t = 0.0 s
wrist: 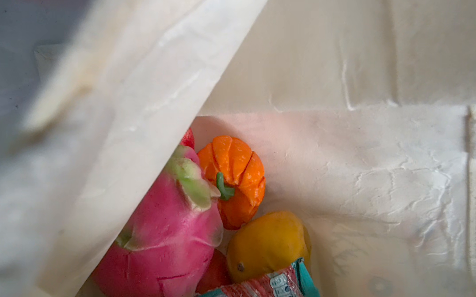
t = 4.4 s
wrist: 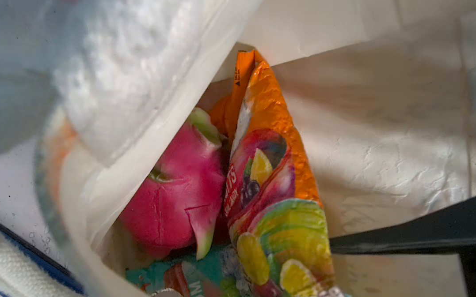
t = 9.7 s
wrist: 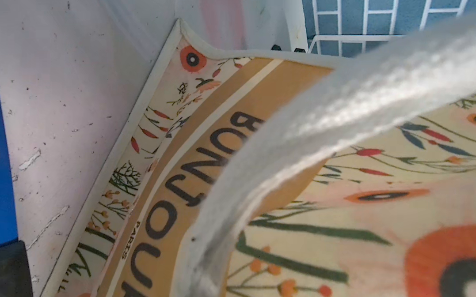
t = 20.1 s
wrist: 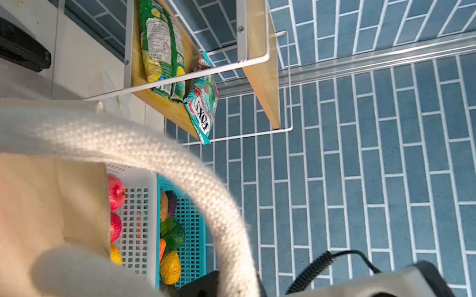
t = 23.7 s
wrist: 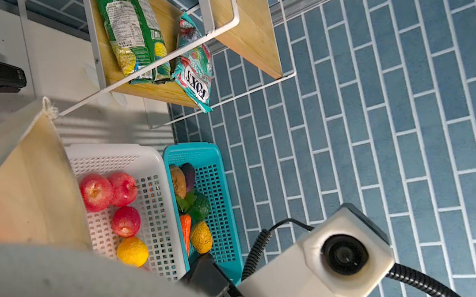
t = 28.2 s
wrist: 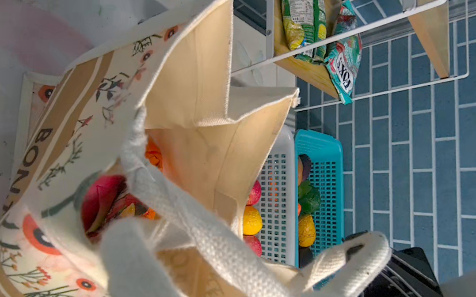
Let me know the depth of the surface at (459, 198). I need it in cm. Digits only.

69.2

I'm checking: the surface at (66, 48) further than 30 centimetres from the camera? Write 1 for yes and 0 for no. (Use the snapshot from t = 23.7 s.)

1

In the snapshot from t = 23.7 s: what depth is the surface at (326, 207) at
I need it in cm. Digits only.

72.7

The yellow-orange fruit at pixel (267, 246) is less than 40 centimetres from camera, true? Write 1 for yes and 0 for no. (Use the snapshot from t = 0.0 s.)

1

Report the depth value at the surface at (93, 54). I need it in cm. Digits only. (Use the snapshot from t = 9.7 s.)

20.2

